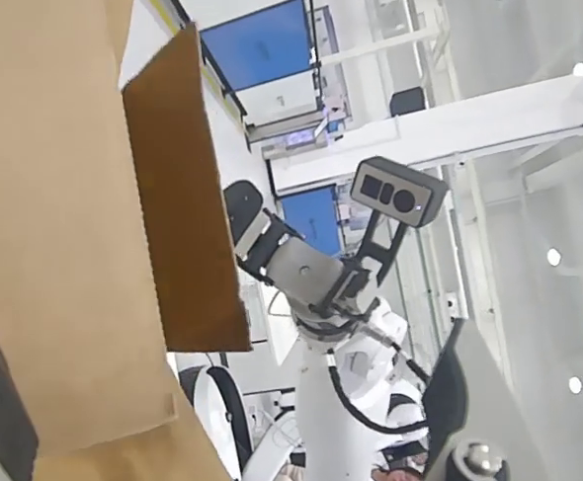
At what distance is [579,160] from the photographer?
322.30 inches

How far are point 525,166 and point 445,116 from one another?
1918 millimetres

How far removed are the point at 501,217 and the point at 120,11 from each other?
8.96 meters

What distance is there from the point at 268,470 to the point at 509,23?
325.26 inches

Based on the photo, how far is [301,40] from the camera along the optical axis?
4.80 metres

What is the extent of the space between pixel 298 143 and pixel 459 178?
2.92m

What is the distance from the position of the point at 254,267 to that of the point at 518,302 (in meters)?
9.05

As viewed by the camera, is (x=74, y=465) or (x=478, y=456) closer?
(x=478, y=456)

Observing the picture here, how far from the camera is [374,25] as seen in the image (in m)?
7.95

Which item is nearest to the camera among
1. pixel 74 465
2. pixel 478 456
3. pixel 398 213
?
pixel 478 456

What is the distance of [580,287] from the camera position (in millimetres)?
8018

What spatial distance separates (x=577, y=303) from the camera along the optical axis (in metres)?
8.04

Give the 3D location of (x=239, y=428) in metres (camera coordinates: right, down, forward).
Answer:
(-0.243, 0.923, 2.237)

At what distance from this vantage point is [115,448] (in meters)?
0.25

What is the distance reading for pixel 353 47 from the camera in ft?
26.44

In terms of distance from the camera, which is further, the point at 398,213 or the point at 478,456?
the point at 398,213

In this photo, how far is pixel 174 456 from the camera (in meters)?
0.30

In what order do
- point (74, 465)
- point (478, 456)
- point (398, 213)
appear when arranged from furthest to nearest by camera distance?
point (398, 213)
point (74, 465)
point (478, 456)

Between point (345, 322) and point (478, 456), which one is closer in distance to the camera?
point (478, 456)

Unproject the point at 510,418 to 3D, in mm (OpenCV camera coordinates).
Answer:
(42, 34, 94)

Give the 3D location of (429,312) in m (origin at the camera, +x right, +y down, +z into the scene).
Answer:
(2.474, 1.325, 8.952)

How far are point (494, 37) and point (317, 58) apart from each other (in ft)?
13.85

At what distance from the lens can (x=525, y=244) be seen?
853.6 centimetres
